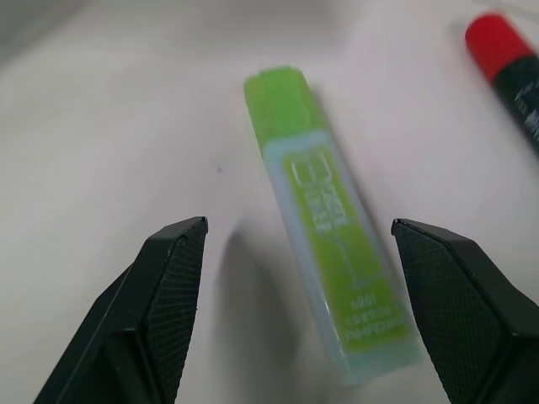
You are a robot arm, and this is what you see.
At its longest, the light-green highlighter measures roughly 112 mm.
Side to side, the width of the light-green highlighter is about 26 mm.
